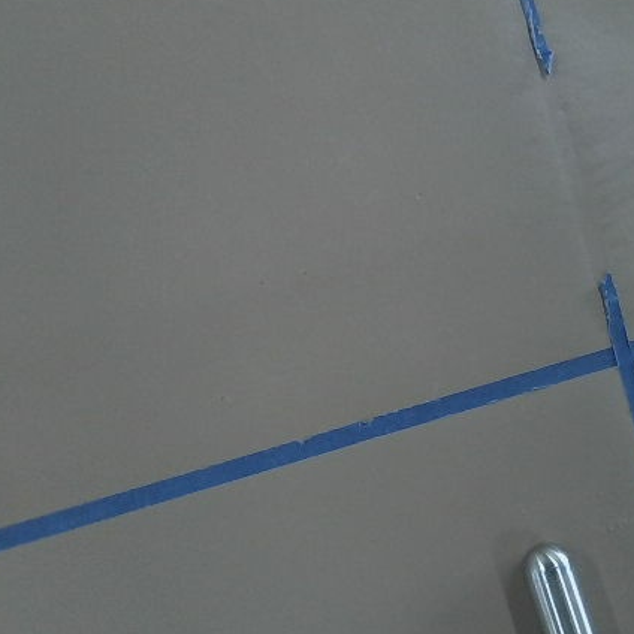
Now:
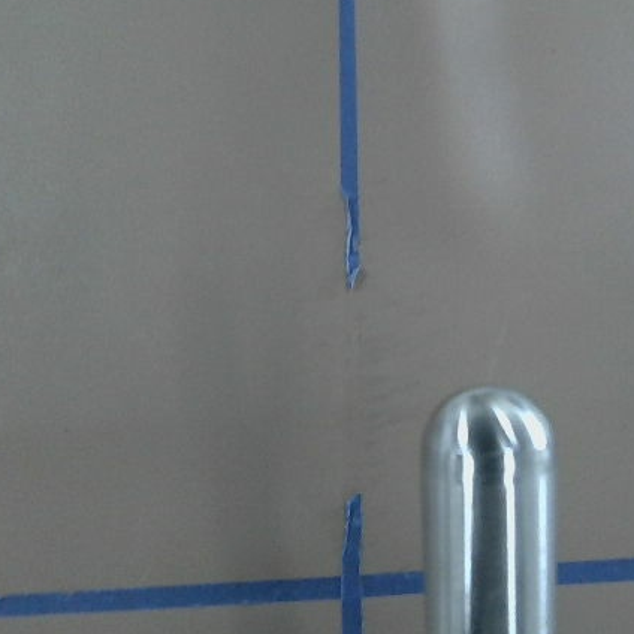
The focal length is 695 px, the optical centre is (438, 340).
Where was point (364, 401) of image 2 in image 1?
[590, 187]
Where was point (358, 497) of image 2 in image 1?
[608, 276]
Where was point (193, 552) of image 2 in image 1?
[475, 357]
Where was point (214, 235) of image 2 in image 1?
[388, 40]
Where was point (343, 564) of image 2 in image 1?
[611, 336]
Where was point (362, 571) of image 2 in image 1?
[630, 338]
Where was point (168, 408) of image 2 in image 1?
[404, 231]
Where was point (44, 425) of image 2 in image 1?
[282, 273]
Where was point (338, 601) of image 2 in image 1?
[616, 368]
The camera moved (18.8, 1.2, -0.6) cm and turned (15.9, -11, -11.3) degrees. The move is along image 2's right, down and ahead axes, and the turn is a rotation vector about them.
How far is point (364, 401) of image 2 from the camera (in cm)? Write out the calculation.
Match in image 1: (590, 187)
Lens distortion: small
Corrected for the turn = (590, 187) rotated by (-15.9, 11, 11.3) degrees = (744, 426)
Shift in x = 744 - 364 = 380 px
Pixels from centre = 744 - 438 = 306 px
Depth = (focal length * move right - pixels from centre * move ahead) / shift = (695 * 18.8 - 306 * (-0.6)) / 380 = (13066 - (-183.6)) / 380 = 13249.6 / 380 = 34.9 cm
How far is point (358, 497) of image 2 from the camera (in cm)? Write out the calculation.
Match in image 1: (608, 276)
Lens distortion: small
Corrected for the turn = (608, 276) rotated by (-15.9, 11, 11.3) degrees = (754, 525)
Shift in x = 754 - 358 = 396 px
Pixels from centre = 754 - 438 = 316 px
Depth = (focal length * move right - pixels from centre * move ahead) / shift = (695 * 18.8 - 316 * (-0.6)) / 396 = (13066 - (-189.6)) / 396 = 13255.6 / 396 = 33.5 cm
